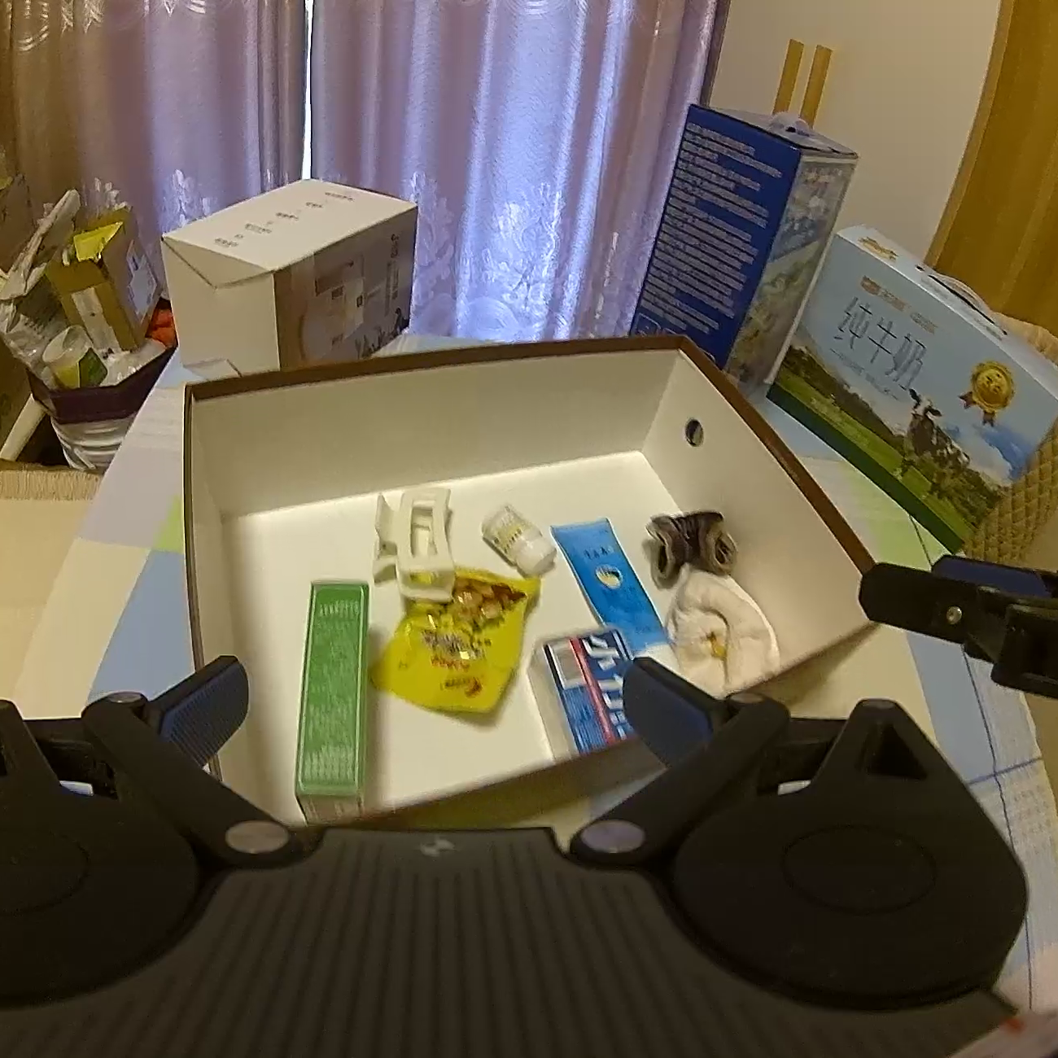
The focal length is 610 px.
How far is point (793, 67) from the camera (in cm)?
62.1
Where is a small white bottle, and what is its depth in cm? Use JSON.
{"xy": [518, 536], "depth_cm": 38.5}
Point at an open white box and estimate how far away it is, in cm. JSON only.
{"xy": [452, 424], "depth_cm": 40.0}
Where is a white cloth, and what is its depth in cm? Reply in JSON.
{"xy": [721, 627], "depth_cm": 32.5}
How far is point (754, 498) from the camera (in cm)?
36.6
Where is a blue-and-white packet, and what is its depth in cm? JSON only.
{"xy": [587, 688], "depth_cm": 31.0}
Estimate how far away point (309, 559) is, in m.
0.389
